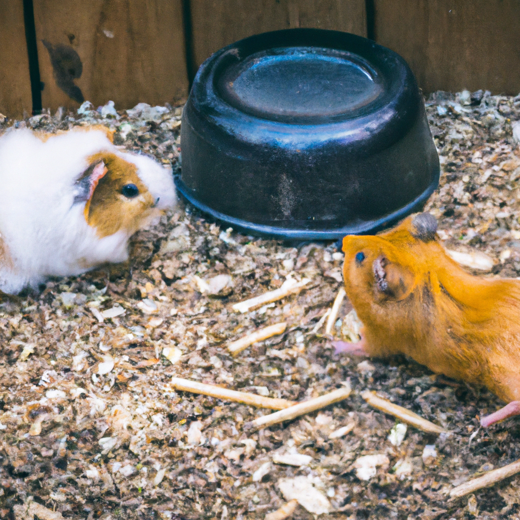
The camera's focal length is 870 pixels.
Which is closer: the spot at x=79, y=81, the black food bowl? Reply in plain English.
Of the spot at x=79, y=81 and the black food bowl, the lower depth value goes to the black food bowl.
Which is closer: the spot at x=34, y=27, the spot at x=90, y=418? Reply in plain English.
Of the spot at x=34, y=27 and the spot at x=90, y=418, the lower depth value goes to the spot at x=90, y=418.
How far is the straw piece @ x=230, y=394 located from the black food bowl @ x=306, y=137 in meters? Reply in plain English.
Straight-line distance, the straw piece @ x=230, y=394 to the black food bowl @ x=306, y=137: 0.161 metres.
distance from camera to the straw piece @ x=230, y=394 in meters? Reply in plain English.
The z-distance from the camera to the straw piece @ x=230, y=394 is 0.476 metres.
